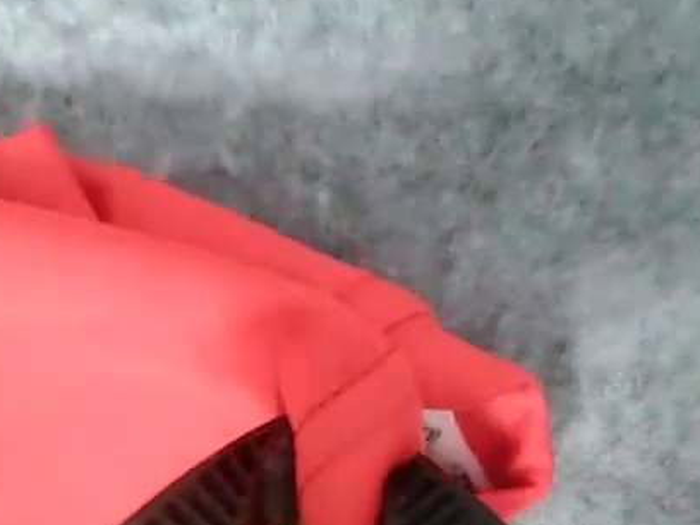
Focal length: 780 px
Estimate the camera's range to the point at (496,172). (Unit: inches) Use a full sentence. The depth of the point at (496,172) is 5.6 inches.
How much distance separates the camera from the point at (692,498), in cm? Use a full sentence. The point at (692,498) has a depth from the camera of 16.8 centimeters.
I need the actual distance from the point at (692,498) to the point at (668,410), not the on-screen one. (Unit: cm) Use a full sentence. As the crow flies, the point at (692,498) to the point at (668,410) is 2.4 centimeters.
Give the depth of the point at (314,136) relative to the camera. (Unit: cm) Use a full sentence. The point at (314,136) appears at a camera distance of 14.1 centimeters.
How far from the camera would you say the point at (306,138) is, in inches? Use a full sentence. The point at (306,138) sits 5.6 inches from the camera.
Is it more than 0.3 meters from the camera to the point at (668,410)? Nope.
